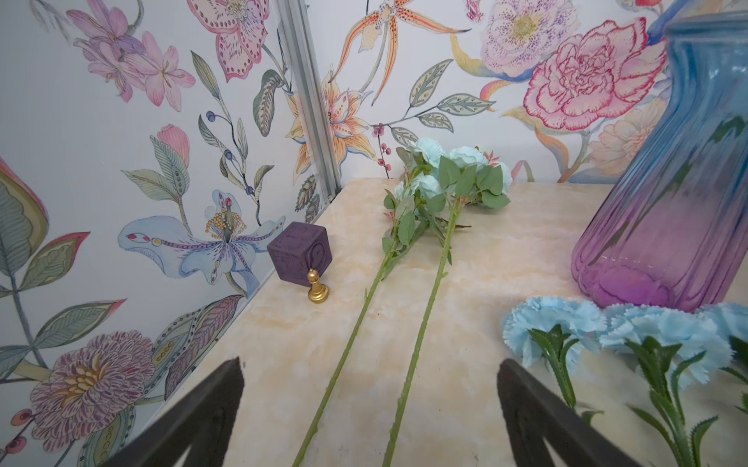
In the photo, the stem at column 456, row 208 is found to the right of the gripper.
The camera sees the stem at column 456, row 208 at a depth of 13.7 inches.
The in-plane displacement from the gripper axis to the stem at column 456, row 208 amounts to 4.5 inches to the right and 1.9 inches down.
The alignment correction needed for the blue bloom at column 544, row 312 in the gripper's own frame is 5.3 inches to the right and 2.4 inches down.
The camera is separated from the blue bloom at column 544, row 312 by 8.1 inches.
